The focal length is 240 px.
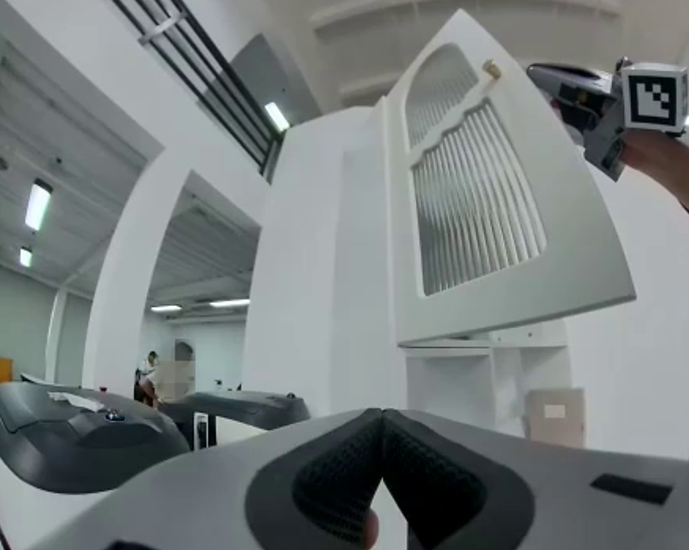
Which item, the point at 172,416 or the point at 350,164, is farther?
the point at 172,416

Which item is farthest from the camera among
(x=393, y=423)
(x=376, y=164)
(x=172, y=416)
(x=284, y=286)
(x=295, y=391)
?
(x=284, y=286)

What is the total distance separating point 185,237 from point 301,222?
5.774 ft

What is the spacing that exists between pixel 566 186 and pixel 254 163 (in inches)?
101.74

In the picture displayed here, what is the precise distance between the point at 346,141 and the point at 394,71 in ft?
10.386

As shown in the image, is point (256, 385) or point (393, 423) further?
point (256, 385)

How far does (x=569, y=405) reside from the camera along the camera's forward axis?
0.606 m

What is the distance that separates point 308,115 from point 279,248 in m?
3.041

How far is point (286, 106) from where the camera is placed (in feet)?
11.551

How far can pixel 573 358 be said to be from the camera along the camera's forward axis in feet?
2.356

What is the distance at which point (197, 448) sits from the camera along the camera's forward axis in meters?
0.800

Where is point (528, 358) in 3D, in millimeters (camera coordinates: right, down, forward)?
(873, 395, 893)

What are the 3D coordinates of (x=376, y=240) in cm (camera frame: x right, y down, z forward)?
(5.9, -6.6, 44.8)

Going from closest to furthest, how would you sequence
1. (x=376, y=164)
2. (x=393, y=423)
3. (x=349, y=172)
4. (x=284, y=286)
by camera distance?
(x=393, y=423) → (x=376, y=164) → (x=349, y=172) → (x=284, y=286)

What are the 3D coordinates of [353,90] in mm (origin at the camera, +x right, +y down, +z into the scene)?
(88, -3653, 4125)

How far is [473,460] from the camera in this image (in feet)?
0.180

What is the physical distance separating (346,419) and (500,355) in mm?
1240

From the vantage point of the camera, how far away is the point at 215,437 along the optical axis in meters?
0.812

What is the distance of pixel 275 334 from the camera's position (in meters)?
1.563

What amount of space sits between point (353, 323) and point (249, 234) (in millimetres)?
1961

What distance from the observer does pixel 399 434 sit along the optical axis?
85 mm

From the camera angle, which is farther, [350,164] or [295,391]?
[295,391]

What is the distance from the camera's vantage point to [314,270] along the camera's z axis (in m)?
1.616
